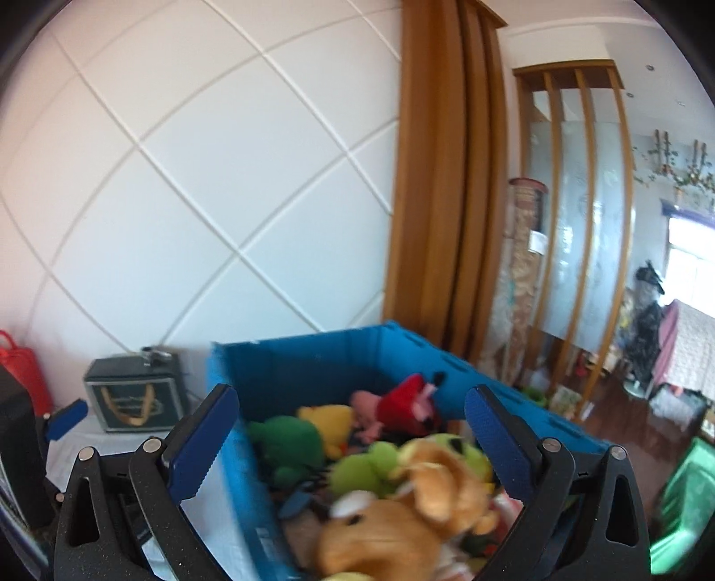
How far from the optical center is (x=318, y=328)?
0.82m

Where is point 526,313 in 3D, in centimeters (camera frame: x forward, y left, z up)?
(104.8, -76.8, -3.9)

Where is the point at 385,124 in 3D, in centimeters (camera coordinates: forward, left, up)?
(71.8, -10.3, 56.0)

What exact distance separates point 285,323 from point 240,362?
11.74 inches

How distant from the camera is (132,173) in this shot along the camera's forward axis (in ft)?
1.46

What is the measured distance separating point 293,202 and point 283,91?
0.32 meters

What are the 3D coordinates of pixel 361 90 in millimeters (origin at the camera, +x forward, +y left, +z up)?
(646, -28, 645)

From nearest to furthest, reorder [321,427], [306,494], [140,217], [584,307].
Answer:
[306,494]
[321,427]
[140,217]
[584,307]

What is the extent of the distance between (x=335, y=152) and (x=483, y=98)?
578 millimetres

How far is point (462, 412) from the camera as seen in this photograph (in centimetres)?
42.3

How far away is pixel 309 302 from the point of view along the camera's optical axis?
2.564ft

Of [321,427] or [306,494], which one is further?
[321,427]

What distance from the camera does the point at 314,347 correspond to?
54.0 cm

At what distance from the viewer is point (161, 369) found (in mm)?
524

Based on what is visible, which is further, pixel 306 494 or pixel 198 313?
pixel 198 313

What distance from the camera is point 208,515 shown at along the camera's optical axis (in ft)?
1.17

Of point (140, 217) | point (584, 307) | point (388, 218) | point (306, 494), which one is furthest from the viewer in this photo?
point (584, 307)

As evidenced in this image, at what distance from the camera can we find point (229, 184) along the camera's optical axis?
1.901 ft

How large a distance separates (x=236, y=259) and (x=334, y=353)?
0.34m

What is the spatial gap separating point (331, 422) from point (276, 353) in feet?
0.54

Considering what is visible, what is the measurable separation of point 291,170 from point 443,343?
740 millimetres

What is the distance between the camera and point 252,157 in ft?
1.92

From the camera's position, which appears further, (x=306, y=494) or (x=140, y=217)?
(x=140, y=217)
